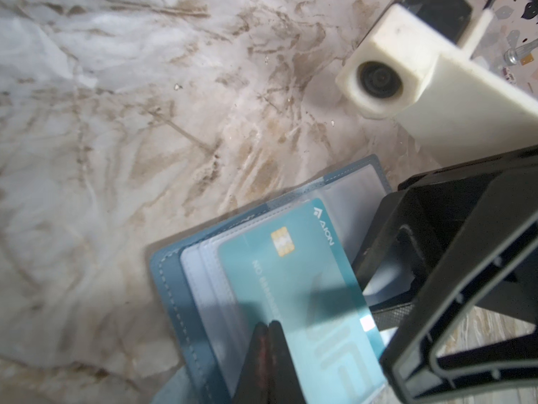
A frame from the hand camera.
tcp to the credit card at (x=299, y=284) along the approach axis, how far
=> Roughly 0.013 m ahead of the tips.
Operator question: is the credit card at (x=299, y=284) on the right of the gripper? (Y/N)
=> Y.
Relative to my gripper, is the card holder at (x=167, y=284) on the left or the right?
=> From what I can see, left.
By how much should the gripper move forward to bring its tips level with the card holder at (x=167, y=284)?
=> That'd be 0.006 m.
